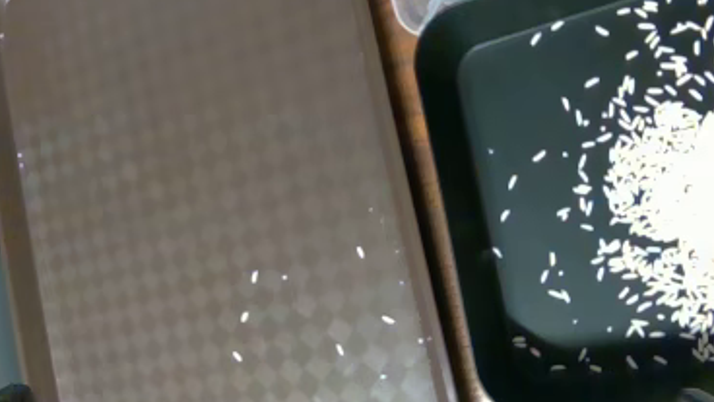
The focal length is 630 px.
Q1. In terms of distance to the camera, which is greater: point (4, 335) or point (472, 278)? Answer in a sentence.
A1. Point (4, 335) is further.

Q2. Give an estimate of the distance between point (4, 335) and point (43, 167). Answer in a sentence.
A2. I'd say 12.1 cm.

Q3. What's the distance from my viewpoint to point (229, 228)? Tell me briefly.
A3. Depth: 37.5 cm.

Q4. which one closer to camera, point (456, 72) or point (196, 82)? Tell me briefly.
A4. Point (456, 72), it seems.

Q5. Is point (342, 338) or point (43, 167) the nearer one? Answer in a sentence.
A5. Point (342, 338) sits closer.

